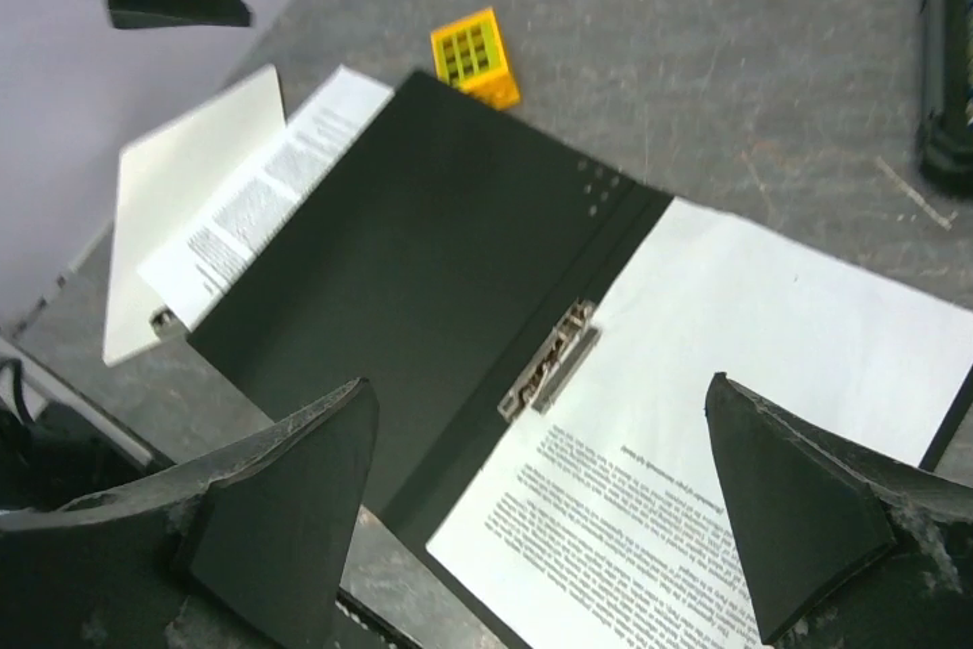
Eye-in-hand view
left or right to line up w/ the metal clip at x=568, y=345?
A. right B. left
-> A
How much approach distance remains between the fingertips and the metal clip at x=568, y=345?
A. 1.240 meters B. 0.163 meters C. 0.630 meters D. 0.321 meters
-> B
